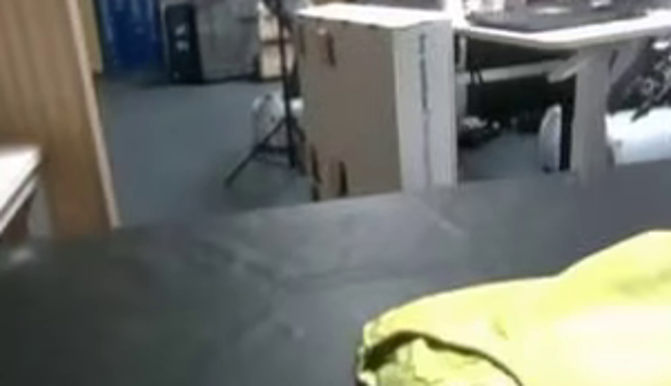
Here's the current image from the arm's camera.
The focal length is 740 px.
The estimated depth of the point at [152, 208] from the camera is 3.383 metres.
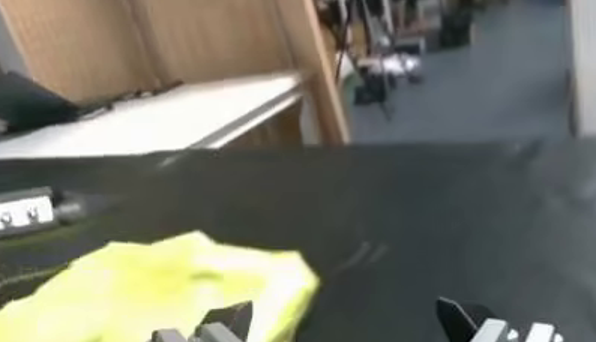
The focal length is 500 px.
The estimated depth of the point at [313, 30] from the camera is 1.197 metres.
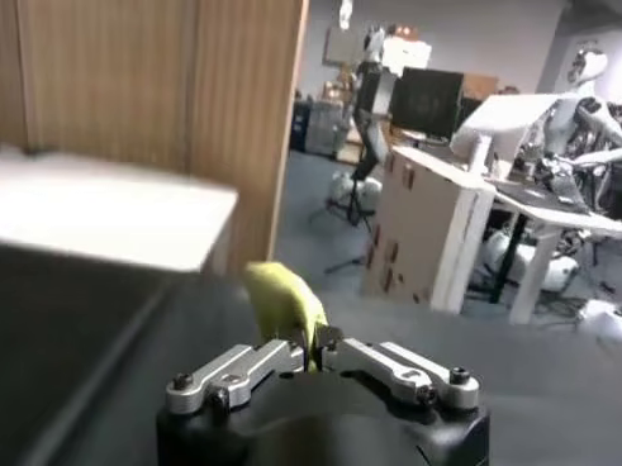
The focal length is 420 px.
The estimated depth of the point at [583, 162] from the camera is 2.520 metres.
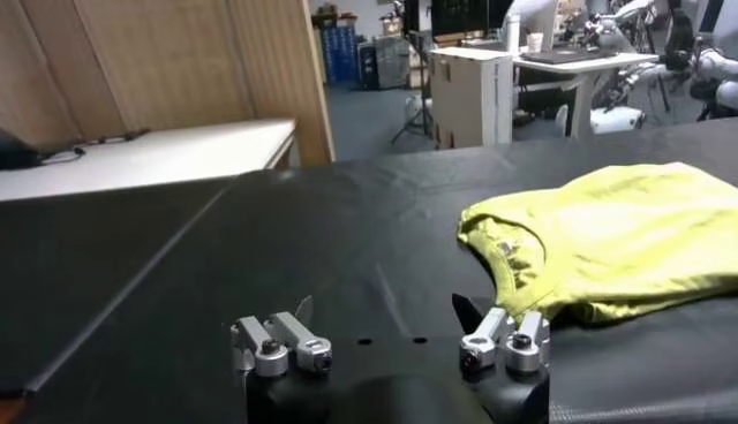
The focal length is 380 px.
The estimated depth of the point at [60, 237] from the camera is 0.616 metres.
